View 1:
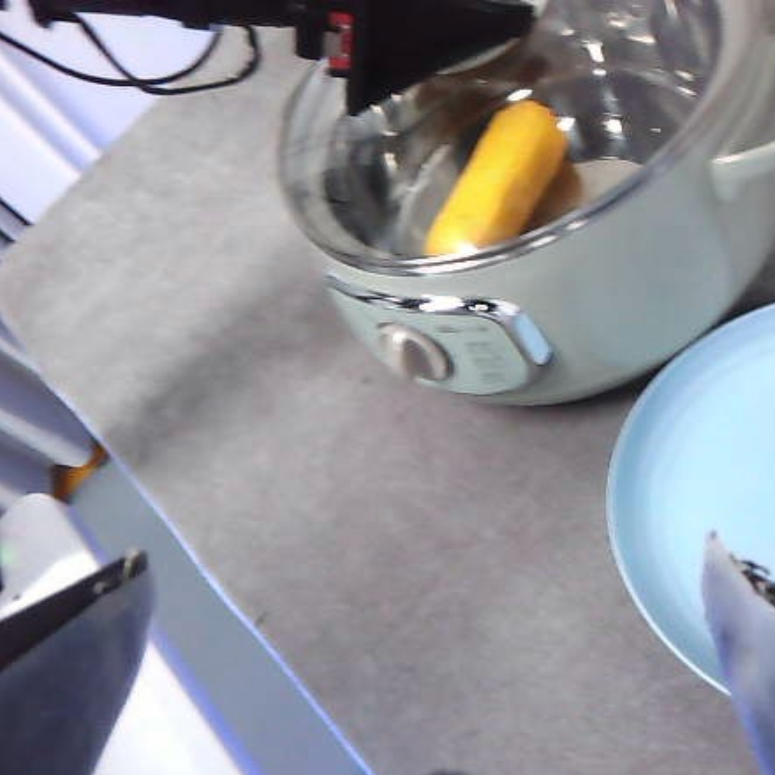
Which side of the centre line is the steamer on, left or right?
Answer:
right
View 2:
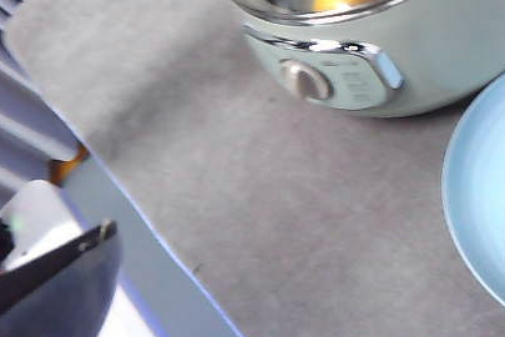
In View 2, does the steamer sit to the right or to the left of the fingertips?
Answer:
right
